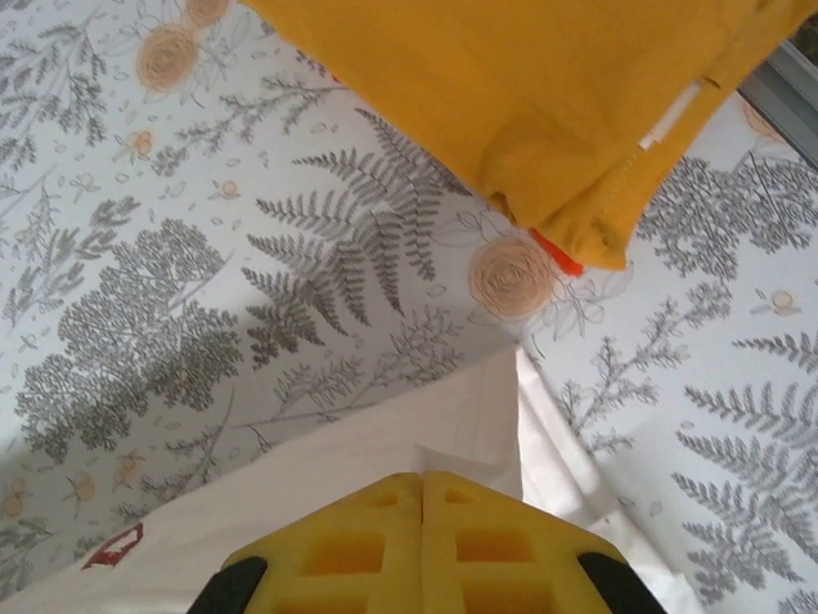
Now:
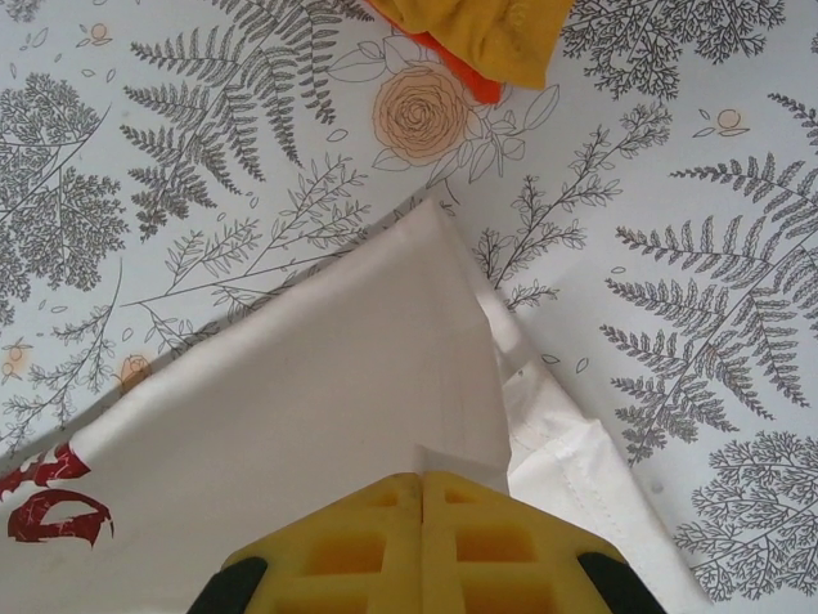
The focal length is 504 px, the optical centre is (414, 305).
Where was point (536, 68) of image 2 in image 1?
[619, 256]
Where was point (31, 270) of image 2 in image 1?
[150, 389]
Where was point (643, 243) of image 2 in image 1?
[709, 403]
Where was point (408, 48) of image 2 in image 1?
[501, 221]
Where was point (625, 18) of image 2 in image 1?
[690, 210]
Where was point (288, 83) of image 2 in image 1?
[394, 242]
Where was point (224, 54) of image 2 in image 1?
[338, 214]
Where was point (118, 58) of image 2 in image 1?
[245, 211]
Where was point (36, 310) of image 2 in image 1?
[151, 425]
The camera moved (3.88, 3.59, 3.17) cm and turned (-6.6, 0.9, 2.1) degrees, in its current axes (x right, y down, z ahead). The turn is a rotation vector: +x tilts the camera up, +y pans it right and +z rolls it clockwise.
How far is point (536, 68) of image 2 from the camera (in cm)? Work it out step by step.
Same point in image 1: (619, 256)
Lens distortion: small
Corrected for the turn = (619, 256) rotated by (6.6, -0.9, -2.1) degrees = (611, 189)
Parallax in y = 189 - 68 = 121 px
Pixels from centre = 189 - 305 = -116 px
Depth = (focal length * move down - pixels from centre * move ahead) / parallax = (504 * 3.59 - (-116) * 3.17) / 121 = (1809.36 - (-367.72)) / 121 = 2177.08 / 121 = 18.0 cm
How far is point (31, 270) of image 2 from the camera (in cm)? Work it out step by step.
Same point in image 1: (150, 389)
Lens distortion: small
Corrected for the turn = (150, 389) rotated by (6.6, -0.9, -2.1) degrees = (146, 340)
Parallax in x = 146 - 31 = 115 px
Pixels from centre = 146 - 414 = -268 px
Depth = (focal length * move right - pixels from centre * move ahead) / parallax = (504 * 3.88 - (-268) * 3.17) / 115 = (1955.52 - (-849.56)) / 115 = 2805.08 / 115 = 24.4 cm
